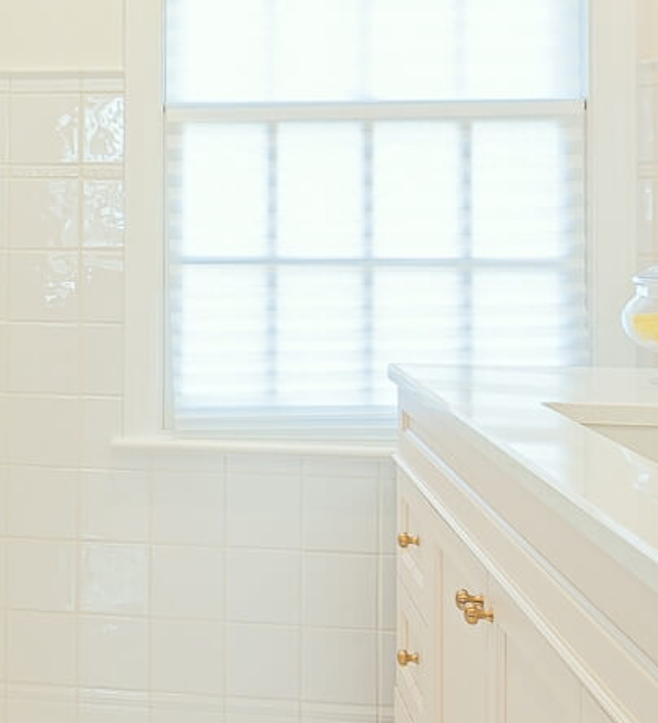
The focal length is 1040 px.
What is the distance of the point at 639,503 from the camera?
99cm

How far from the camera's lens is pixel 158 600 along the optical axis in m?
2.41

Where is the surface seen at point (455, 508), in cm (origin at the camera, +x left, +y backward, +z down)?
(-18, -156, 21)

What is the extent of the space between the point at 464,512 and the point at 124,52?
1340 mm

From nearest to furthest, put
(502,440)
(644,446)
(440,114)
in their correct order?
(502,440)
(644,446)
(440,114)

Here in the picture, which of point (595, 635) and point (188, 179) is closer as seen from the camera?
point (595, 635)

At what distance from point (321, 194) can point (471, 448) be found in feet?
3.35

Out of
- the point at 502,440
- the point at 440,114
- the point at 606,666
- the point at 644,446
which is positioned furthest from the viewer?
the point at 440,114

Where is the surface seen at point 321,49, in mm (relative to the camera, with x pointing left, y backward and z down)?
(16, -2261, -700)

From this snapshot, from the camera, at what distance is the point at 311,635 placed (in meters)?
2.40

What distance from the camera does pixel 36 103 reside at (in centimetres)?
228

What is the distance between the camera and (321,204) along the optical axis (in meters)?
2.31

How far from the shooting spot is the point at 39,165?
2297 millimetres

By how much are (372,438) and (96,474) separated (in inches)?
24.3

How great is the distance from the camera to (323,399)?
237 cm

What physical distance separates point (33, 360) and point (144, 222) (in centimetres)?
40

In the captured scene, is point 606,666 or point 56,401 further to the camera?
point 56,401

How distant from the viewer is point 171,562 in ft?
7.87

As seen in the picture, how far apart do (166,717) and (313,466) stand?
2.11 feet

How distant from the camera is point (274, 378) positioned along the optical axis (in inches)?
93.4

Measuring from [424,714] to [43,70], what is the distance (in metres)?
1.53

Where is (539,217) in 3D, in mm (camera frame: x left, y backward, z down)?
(-469, -2292, -324)
